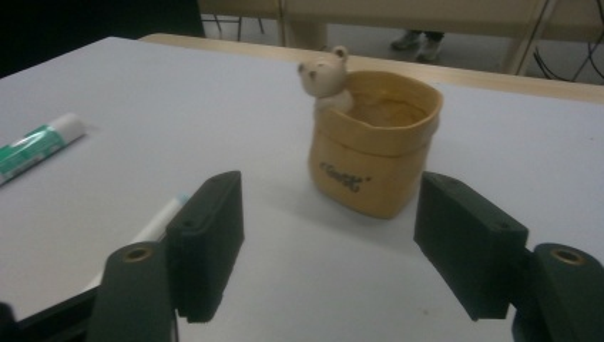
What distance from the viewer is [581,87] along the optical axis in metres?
0.37

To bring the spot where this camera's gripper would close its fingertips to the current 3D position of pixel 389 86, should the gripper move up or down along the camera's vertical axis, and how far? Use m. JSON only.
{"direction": "up", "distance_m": 0.069}

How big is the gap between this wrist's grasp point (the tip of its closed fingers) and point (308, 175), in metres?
0.15

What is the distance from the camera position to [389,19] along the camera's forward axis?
1.54 m

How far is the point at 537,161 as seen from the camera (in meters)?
0.25

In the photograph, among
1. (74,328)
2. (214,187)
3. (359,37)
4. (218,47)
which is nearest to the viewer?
(74,328)

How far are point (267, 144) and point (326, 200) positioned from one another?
9.2cm

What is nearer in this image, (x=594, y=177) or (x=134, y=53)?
(x=594, y=177)

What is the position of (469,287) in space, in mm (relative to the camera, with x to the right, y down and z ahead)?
(41, 28, 75)

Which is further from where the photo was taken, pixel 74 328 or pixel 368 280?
pixel 368 280

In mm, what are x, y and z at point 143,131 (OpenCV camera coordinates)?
(-168, -43, 328)

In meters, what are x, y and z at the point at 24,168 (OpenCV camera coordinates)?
(-0.257, -0.003, 0.285)

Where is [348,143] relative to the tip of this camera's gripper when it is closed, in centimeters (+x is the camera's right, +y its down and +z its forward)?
(1.9, -2.6, 7.3)

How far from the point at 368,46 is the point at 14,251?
2335 millimetres

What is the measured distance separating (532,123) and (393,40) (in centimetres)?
213.4

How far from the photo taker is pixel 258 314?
0.572ft

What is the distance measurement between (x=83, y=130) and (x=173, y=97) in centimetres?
10.3

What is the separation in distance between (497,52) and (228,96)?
225.3 cm

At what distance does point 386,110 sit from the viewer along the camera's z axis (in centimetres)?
22.6

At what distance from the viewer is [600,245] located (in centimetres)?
19.0

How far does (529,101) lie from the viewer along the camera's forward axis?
319mm

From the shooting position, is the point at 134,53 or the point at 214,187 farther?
the point at 134,53

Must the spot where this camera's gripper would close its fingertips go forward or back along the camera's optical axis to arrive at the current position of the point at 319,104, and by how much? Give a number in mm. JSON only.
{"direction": "forward", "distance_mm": 77}

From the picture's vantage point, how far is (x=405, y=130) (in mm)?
169

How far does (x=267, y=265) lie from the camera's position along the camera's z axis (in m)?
0.20

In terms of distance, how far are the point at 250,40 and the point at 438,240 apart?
2559 millimetres

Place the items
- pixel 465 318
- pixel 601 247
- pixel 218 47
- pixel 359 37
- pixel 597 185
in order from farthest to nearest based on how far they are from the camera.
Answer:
1. pixel 359 37
2. pixel 218 47
3. pixel 597 185
4. pixel 601 247
5. pixel 465 318
